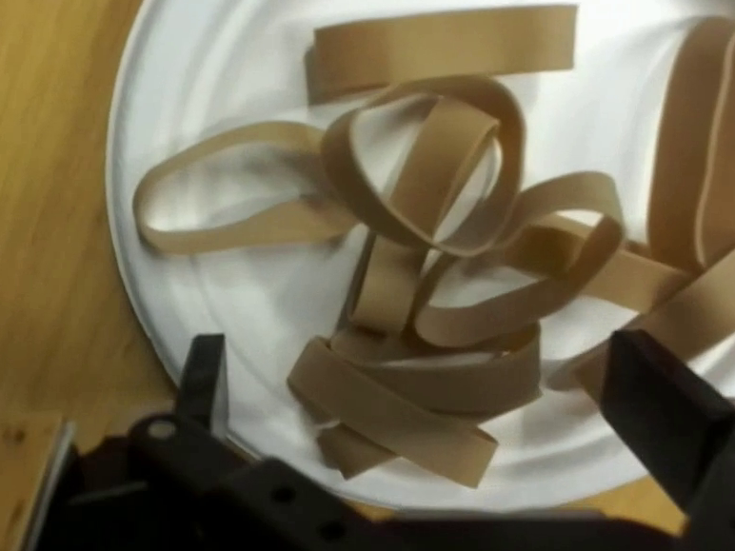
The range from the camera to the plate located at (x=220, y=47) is 0.154 meters.
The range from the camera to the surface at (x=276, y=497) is 0.091 meters.
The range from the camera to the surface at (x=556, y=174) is 0.174 meters.
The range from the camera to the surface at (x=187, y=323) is 0.177 meters.
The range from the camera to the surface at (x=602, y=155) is 0.173 meters.
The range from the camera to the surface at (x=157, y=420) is 0.114 meters.
